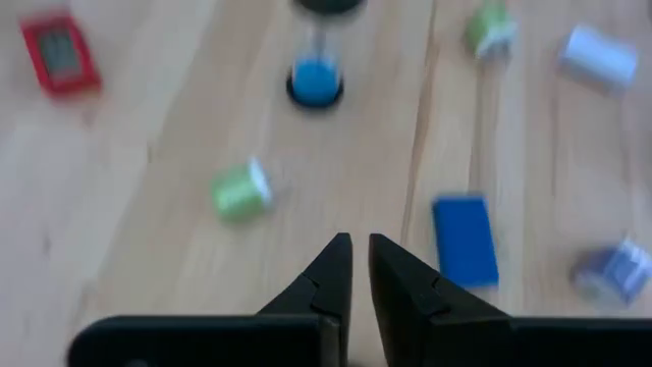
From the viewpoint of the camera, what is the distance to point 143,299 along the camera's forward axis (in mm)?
204

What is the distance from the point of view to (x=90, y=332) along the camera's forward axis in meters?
0.036

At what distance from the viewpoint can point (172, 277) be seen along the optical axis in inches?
8.26

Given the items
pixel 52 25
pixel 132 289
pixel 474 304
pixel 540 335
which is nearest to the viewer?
pixel 540 335

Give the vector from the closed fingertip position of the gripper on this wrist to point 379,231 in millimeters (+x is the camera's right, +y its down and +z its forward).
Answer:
(26, 12, 124)

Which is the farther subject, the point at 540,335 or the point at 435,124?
the point at 435,124

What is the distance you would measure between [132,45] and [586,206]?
380mm

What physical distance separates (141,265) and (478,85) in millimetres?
293

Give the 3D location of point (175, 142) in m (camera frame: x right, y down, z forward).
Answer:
(-0.110, -0.033, 0.237)

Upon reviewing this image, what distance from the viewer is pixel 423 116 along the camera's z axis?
0.873 feet

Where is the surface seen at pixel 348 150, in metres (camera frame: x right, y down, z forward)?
(0.015, -0.028, 0.250)

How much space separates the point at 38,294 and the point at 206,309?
101mm

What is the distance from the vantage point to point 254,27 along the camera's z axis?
275 millimetres

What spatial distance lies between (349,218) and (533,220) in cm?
14.2

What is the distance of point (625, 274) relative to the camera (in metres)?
0.211

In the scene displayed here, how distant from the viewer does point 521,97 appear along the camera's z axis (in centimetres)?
28.2

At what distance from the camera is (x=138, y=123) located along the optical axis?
238 millimetres

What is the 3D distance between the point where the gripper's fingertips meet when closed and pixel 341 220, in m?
0.124

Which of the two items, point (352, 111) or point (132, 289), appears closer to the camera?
point (132, 289)

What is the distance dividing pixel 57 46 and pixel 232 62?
0.403 ft

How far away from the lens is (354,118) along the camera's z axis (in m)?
0.259

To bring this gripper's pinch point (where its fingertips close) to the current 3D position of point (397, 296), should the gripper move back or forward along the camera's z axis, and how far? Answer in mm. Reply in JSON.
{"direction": "back", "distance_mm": 33}

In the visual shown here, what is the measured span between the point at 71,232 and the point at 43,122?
0.085 metres

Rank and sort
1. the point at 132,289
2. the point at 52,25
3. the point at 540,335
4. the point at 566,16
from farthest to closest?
the point at 566,16
the point at 52,25
the point at 132,289
the point at 540,335

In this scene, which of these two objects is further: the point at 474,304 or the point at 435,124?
the point at 435,124

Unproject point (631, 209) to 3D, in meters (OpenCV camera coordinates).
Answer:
(0.242, 0.018, 0.262)

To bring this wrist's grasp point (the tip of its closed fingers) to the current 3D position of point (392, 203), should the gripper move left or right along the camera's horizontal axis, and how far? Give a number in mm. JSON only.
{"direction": "right", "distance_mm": 37}
